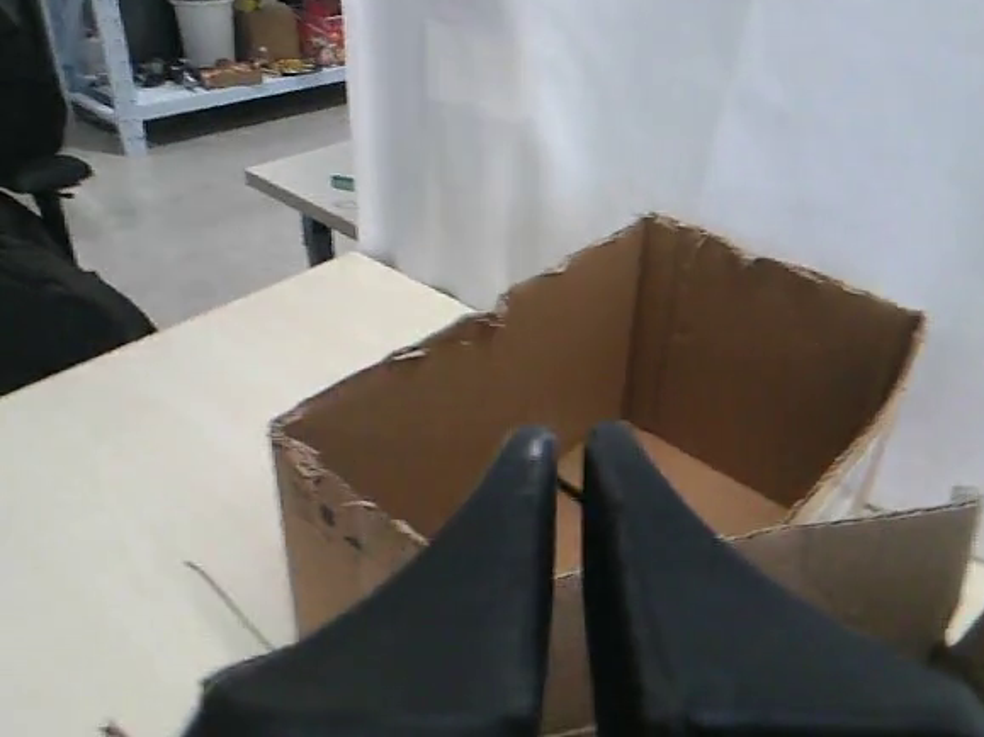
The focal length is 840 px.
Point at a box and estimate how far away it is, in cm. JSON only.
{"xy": [757, 372], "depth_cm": 62.3}
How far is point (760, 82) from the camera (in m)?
0.570
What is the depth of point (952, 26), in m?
0.472
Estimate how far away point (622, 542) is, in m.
0.084
